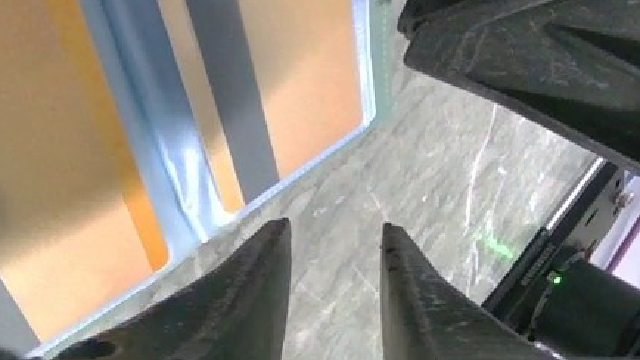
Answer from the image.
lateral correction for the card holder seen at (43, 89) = Left by 6 cm
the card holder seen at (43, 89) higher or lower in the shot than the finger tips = Higher
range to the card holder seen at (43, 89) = 13 cm
